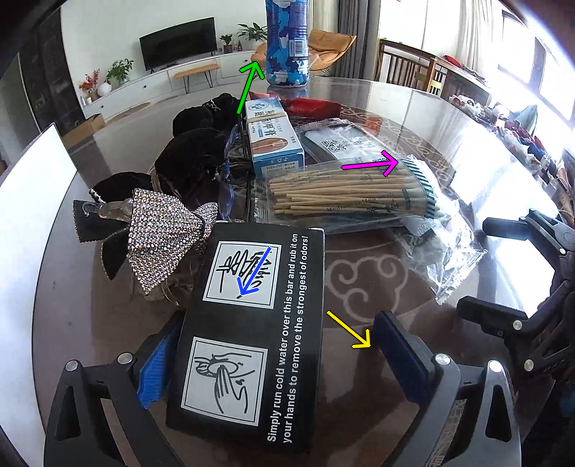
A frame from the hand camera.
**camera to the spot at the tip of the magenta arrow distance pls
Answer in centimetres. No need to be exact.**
13 centimetres

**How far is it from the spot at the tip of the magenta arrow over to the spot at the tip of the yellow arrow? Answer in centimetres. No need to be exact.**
12 centimetres

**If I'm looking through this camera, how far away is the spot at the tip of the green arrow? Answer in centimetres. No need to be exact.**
137 centimetres

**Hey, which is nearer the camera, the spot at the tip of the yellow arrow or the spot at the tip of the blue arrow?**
The spot at the tip of the blue arrow

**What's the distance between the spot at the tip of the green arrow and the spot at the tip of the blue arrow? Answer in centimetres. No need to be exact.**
207 centimetres

